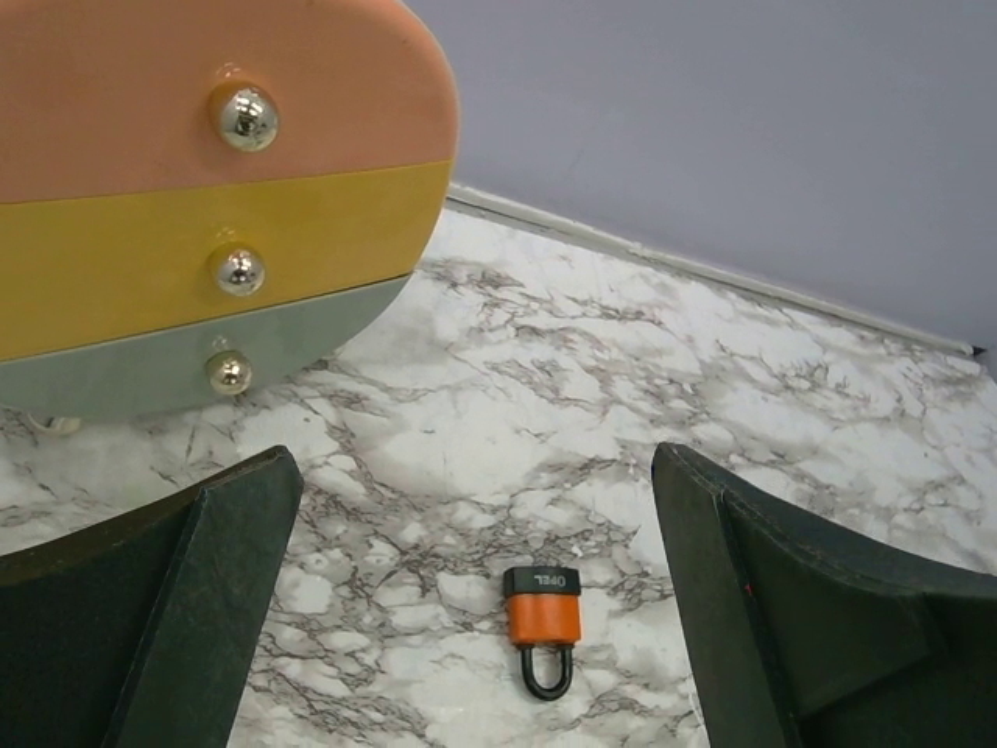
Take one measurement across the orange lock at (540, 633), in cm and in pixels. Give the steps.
True size ~ 4.2 cm
Edges: (510, 633), (580, 633)
Apparent size = 580 - 510 = 70 px
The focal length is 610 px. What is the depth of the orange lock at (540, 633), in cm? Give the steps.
Distance = focal length * true size / apparent size = 610 * 4.2 / 70 = 36.6 cm
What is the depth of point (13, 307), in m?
0.222
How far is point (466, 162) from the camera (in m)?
0.571
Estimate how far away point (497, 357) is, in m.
0.475
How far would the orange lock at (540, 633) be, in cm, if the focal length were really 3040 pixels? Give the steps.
Distance = focal length * true size / apparent size = 3040 * 4.2 / 70 = 182.4 cm
